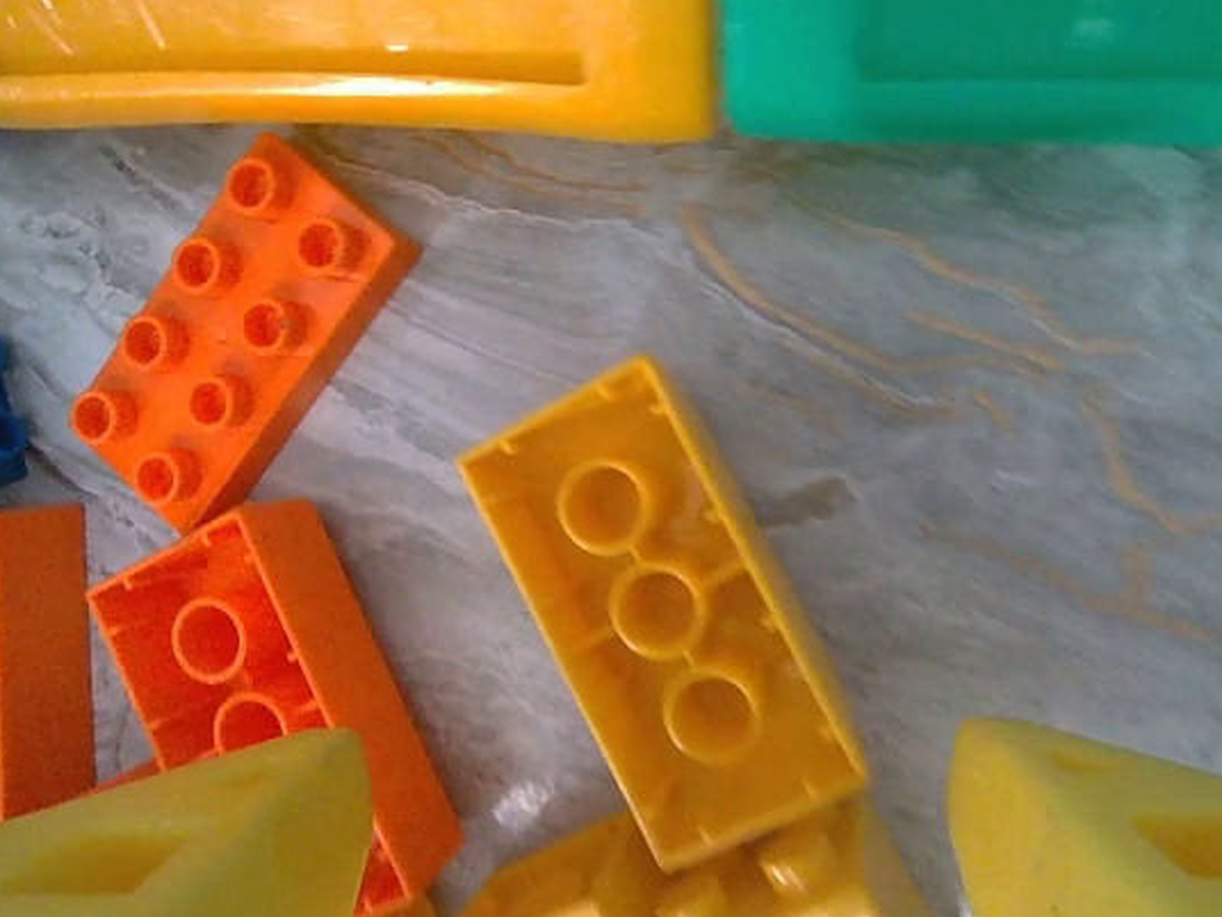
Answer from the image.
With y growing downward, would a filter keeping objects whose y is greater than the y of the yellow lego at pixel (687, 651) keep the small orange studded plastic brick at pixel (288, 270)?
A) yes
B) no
B

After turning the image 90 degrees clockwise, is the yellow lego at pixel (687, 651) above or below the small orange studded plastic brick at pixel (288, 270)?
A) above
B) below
B

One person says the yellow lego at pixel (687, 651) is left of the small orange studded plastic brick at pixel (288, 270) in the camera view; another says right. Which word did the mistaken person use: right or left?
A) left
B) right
A

